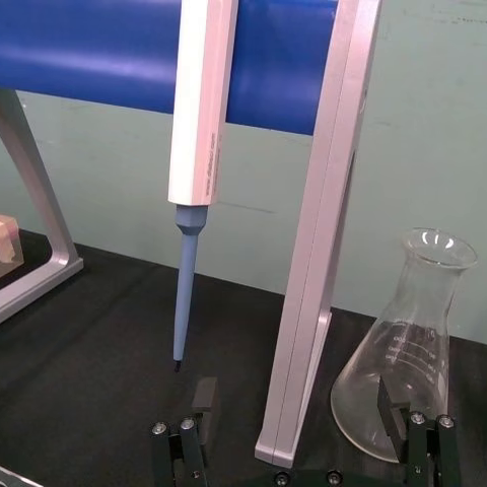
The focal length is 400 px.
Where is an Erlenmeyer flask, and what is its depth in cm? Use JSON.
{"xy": [405, 347], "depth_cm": 23.7}
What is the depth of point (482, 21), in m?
0.482
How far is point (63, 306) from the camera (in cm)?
38.7
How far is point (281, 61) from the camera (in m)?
0.212
